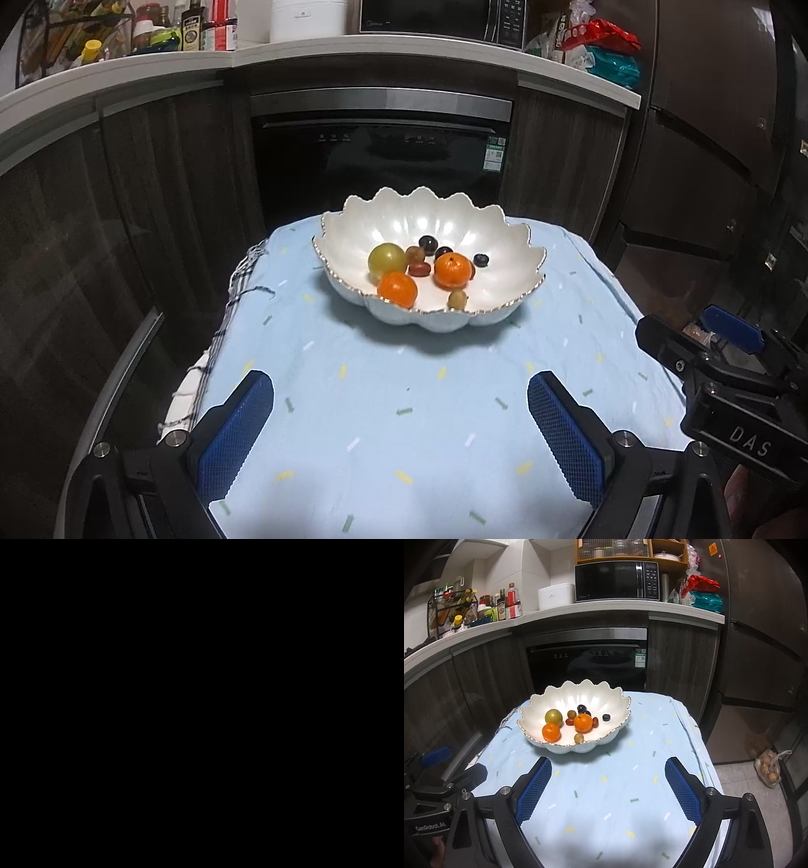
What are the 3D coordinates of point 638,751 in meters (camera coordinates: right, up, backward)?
(0.063, -0.081, -0.321)

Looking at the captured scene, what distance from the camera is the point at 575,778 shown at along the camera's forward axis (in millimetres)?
273

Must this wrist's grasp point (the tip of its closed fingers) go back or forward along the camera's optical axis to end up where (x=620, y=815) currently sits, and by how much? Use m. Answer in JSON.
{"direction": "forward", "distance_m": 0.079}

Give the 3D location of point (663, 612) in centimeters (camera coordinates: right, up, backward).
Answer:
(20.7, 38.1, -46.3)

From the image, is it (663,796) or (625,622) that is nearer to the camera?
(663,796)

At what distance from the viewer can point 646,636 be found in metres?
0.556

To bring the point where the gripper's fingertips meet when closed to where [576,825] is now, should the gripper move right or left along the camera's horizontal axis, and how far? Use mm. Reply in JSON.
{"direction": "left", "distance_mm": 51}

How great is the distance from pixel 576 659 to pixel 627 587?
1.504 ft

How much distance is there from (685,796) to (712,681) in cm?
72.8

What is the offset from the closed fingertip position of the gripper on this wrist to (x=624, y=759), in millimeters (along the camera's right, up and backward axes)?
(31, -57, -179)

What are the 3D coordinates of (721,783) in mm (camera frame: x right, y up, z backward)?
(657, -401, -661)

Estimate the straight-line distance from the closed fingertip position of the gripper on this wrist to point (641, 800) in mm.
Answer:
156

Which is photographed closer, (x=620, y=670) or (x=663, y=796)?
(x=663, y=796)

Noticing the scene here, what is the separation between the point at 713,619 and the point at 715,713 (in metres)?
0.418

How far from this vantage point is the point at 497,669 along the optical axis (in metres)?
0.533

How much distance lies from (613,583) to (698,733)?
766mm

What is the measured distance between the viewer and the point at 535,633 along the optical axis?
0.599 meters

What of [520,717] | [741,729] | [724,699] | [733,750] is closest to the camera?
[520,717]

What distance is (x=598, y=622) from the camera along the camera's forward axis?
55.0cm

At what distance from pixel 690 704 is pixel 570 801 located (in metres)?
0.692

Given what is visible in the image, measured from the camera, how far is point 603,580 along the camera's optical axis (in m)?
0.567

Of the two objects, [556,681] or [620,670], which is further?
[556,681]

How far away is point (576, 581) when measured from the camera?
1.903ft

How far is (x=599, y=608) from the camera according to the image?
19.39 inches

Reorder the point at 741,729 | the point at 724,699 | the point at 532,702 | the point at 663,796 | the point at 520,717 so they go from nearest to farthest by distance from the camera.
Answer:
the point at 663,796
the point at 532,702
the point at 520,717
the point at 724,699
the point at 741,729

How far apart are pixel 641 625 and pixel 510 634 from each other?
0.606m

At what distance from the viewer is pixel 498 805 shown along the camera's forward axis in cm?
5.4
